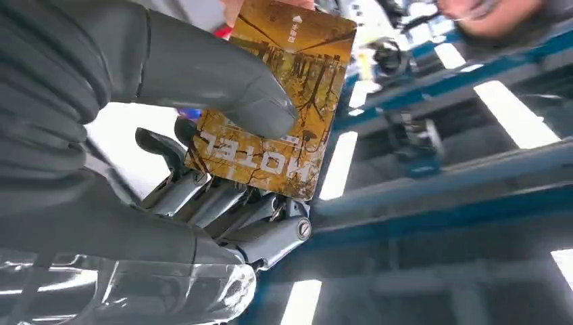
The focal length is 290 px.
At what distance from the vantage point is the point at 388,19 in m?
1.955

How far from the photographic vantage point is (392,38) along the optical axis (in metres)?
2.054

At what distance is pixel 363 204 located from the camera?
2.739 meters

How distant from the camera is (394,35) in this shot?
6.689 feet

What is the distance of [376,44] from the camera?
209.3 cm

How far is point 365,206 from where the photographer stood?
2.729 meters
